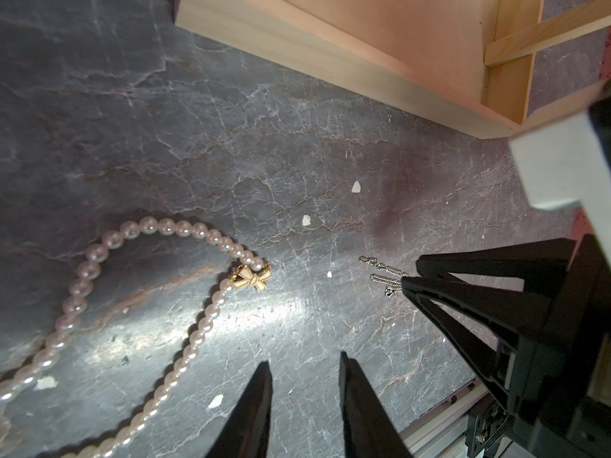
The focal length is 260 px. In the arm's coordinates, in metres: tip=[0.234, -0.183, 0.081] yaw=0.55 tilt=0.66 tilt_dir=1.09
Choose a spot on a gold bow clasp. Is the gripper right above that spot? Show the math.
Gold bow clasp: pixel (252, 278)
Spot straight below the gripper: (242, 302)
Gap right in the image ~ 0.005 m
Gap up in the image ~ 0.016 m
Image right, in the arm's axes = (cos(yaw), sin(yaw)) = (cos(0.55), sin(0.55)) = (0.853, 0.523)
Image up, in the arm's axes = (-sin(yaw), cos(yaw)) = (-0.523, 0.853)
Move = gap right * image right + gap up * image up = 0.005 * (0.853, 0.523) + 0.016 * (-0.523, 0.853) = (-0.004, 0.016) m
Target = tip + move = (0.234, -0.183) + (-0.004, 0.016) = (0.230, -0.167) m
Distance to move = sqrt((-0.004)**2 + 0.016**2) = 0.016 m
Lined up (within 0.02 m)? 0.016 < 0.02, so yes
